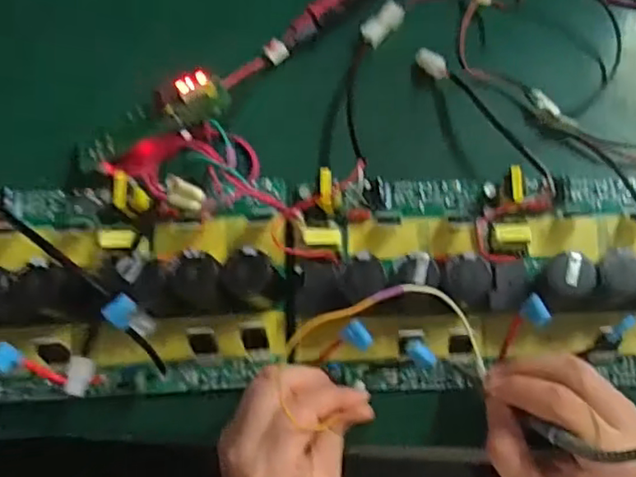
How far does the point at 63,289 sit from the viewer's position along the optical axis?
375 millimetres

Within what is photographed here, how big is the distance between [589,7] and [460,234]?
19.2 centimetres

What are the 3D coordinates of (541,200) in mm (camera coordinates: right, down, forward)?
(153, -26, 396)

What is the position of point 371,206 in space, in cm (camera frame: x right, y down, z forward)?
(3.8, -2.2, 41.0)

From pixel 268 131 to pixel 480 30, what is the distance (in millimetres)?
177

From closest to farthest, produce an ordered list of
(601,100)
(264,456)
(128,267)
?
(264,456) < (128,267) < (601,100)

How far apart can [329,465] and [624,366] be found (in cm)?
19.4

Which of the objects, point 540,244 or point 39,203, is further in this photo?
point 39,203

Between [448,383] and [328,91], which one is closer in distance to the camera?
[448,383]

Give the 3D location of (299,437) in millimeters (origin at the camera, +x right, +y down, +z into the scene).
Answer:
(-9, 108, 334)

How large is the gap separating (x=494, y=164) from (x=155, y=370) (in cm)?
26.0

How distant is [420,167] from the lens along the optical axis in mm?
428

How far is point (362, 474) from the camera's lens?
1.771ft

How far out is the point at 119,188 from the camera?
0.406 metres

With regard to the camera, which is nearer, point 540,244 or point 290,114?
point 540,244

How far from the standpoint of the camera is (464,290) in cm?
34.8

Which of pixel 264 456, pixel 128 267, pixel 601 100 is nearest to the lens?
pixel 264 456

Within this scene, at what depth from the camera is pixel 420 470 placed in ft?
1.759

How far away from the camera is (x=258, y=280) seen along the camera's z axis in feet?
1.195

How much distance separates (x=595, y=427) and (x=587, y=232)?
14.7cm

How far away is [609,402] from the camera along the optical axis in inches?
12.22

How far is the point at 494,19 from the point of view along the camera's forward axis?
443mm

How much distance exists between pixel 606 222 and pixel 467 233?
0.094 meters
